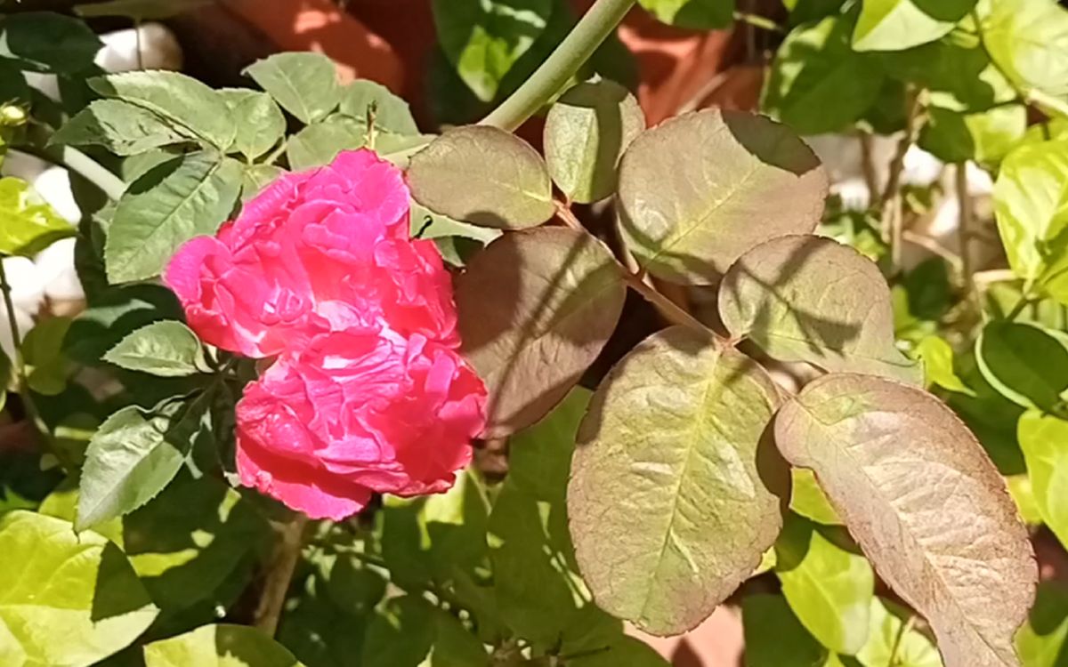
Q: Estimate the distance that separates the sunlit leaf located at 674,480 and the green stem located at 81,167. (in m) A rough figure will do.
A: 0.18
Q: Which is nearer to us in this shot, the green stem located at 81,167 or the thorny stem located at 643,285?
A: thorny stem
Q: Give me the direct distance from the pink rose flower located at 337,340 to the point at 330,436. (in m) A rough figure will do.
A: 0.02
